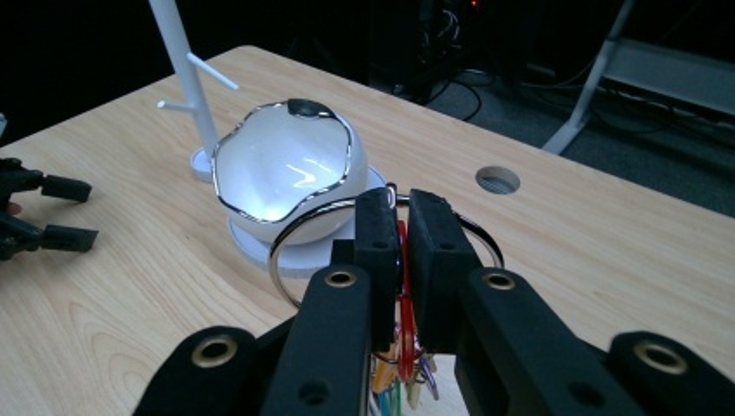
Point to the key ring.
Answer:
[295, 252]

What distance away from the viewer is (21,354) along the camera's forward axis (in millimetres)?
297

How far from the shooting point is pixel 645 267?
34.3 centimetres

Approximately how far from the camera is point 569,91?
5.997ft

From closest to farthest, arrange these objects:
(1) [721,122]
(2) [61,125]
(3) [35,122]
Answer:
(2) [61,125]
(3) [35,122]
(1) [721,122]

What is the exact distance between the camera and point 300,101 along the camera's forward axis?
12.97 inches

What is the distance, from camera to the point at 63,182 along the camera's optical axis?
0.393m

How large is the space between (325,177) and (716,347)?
13.23 inches

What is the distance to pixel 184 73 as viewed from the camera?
1.200 ft

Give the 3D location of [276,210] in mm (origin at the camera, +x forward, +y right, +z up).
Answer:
(303, -73, -2)

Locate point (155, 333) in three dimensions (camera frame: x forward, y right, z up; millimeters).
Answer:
(307, -173, -103)

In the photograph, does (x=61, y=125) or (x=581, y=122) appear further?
(x=581, y=122)

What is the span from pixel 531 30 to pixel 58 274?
5.042 ft

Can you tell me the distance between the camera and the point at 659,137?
1.581m

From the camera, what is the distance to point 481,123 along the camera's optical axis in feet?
5.462

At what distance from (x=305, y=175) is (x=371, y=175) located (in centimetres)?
11.3

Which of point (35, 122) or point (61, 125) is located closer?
point (61, 125)

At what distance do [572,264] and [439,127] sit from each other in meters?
0.244
